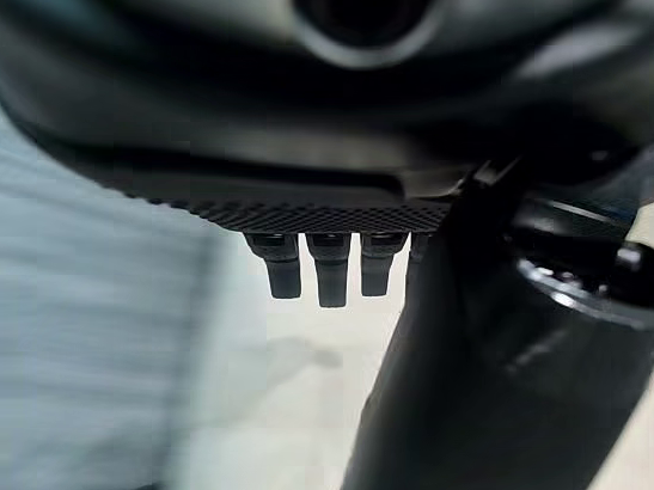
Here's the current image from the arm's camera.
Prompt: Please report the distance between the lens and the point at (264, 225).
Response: 8.9 centimeters

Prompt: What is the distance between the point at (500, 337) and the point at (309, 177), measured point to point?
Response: 3.8 centimeters

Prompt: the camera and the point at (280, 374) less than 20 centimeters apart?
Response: no

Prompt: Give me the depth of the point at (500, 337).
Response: 4.2 centimeters

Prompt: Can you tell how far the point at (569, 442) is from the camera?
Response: 4.4 centimeters

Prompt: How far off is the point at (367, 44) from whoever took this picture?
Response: 4.5 centimeters

